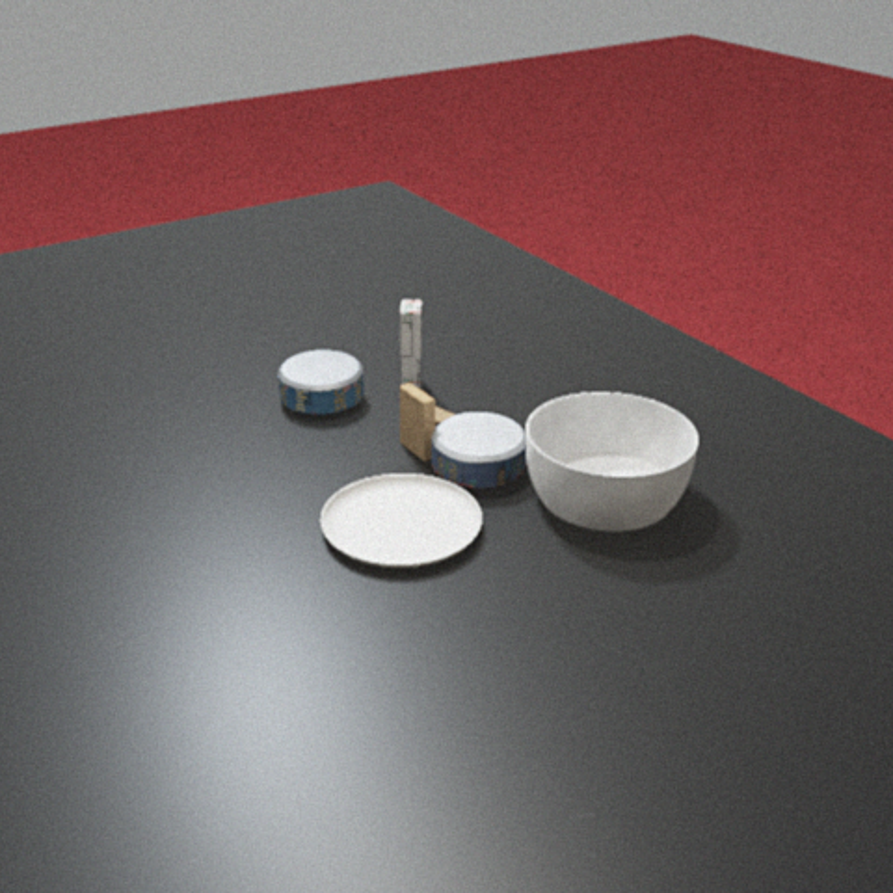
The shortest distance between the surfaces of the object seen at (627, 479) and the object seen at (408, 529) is 0.052 m.
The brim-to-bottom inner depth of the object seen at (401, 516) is 0.008 m.
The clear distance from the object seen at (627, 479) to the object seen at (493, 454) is 0.006 m.
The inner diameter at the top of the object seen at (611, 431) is 0.139 m.
